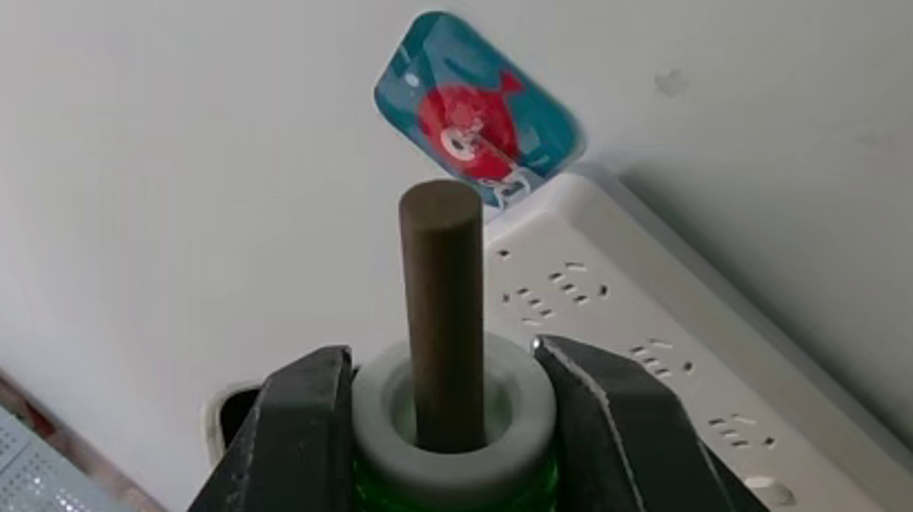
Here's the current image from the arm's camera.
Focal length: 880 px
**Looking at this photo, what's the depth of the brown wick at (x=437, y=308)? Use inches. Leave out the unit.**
3.1

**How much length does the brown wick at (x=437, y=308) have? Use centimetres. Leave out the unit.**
2.6

